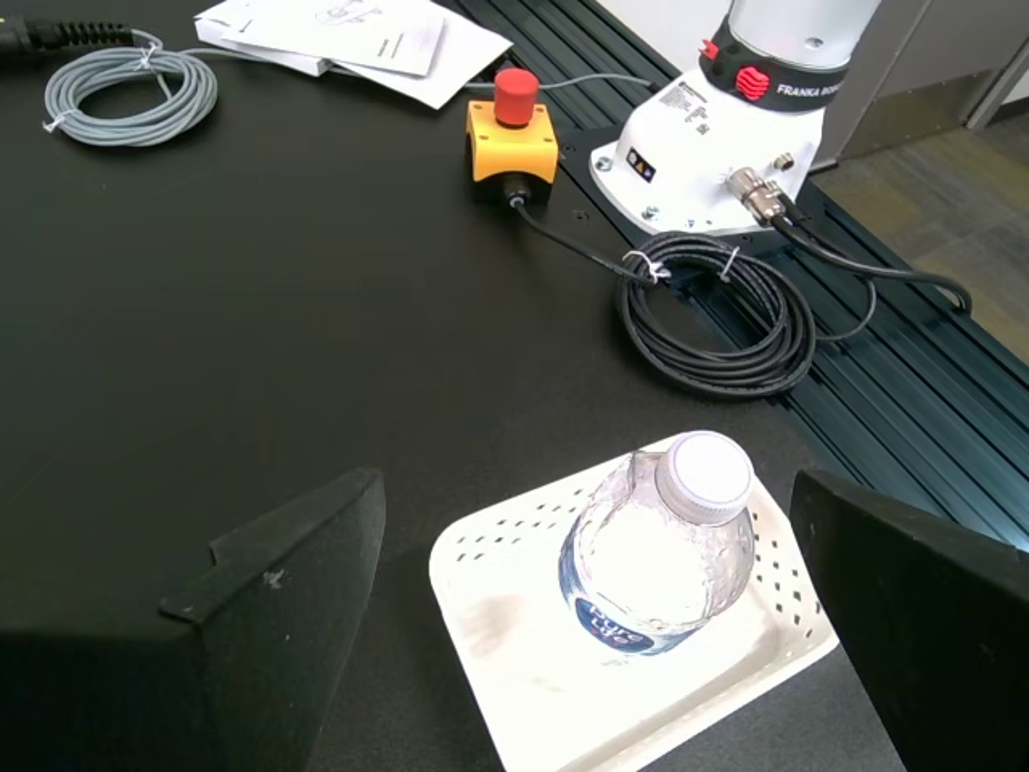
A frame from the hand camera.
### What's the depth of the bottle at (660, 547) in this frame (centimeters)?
20.7 centimeters.

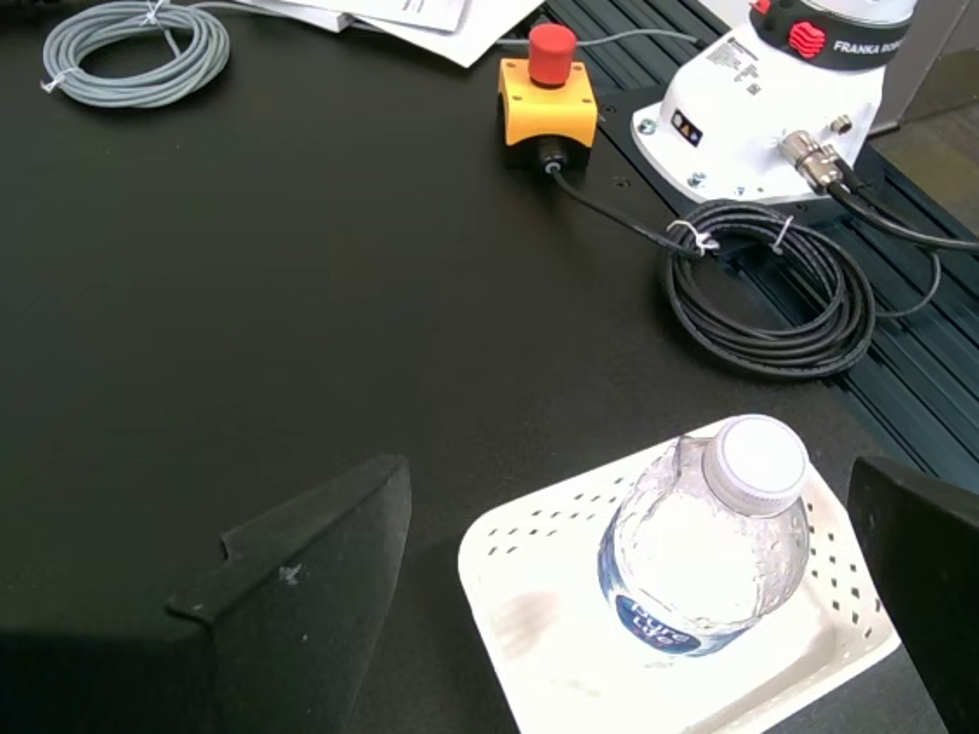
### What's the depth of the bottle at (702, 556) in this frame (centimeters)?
21.0 centimeters.

